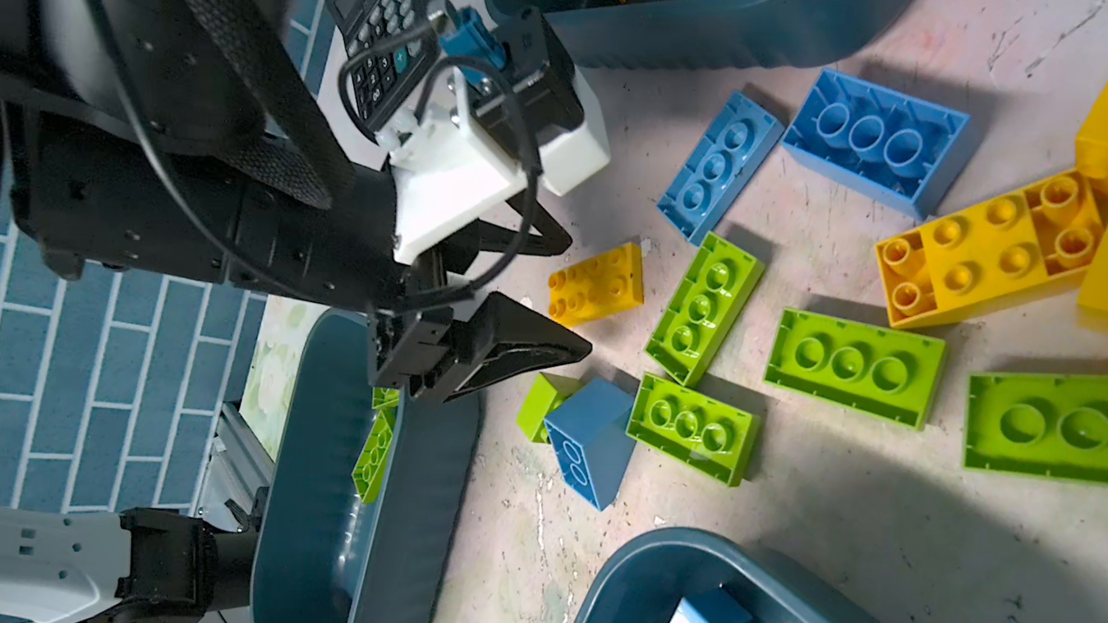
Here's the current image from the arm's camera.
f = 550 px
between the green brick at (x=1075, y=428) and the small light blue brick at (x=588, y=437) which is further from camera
small light blue brick

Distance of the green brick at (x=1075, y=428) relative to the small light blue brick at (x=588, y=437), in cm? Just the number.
19

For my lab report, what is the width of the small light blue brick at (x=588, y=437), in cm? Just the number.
5

